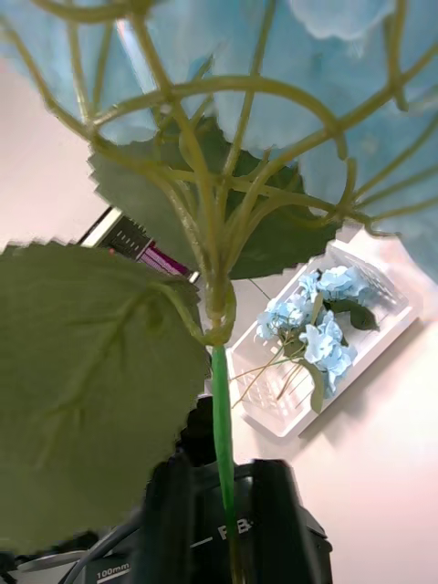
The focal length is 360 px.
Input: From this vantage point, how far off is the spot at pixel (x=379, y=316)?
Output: 67.5 centimetres.
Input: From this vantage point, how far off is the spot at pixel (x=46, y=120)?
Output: 195.3 centimetres.
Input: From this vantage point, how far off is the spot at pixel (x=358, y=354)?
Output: 65.5 centimetres.
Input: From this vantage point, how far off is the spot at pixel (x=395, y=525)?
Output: 43.5 centimetres.
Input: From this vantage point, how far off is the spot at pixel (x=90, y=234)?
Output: 190.3 centimetres.
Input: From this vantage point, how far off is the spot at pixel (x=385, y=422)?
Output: 53.6 centimetres.
